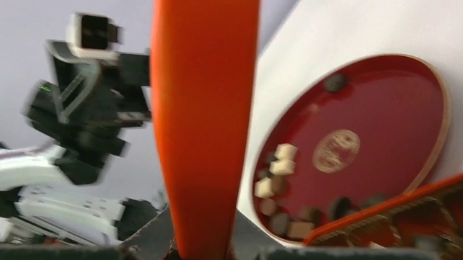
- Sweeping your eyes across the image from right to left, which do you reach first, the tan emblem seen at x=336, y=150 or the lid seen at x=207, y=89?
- The tan emblem.
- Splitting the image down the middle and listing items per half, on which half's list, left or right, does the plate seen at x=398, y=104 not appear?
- Left.
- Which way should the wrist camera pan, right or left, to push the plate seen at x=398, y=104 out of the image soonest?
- Left.
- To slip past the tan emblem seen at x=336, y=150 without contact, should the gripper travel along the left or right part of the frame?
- Left.
